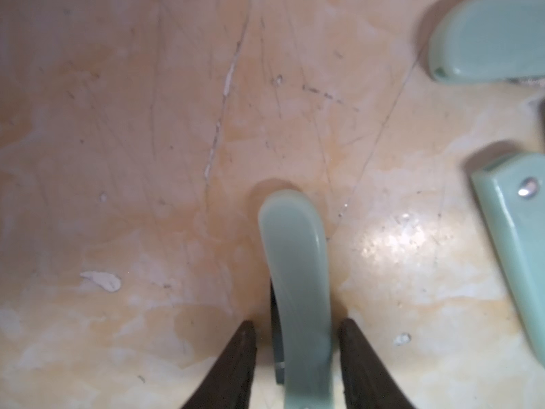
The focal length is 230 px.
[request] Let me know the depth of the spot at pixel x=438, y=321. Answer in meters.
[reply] Approximately 0.089 m
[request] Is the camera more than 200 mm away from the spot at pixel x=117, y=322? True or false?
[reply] False
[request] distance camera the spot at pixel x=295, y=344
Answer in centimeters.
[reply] Approximately 8.7 cm
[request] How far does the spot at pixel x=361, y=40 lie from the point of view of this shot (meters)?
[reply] Approximately 0.071 m
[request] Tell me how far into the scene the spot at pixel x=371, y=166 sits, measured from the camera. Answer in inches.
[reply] Approximately 3.1 in
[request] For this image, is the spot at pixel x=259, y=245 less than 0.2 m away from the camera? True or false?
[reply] True
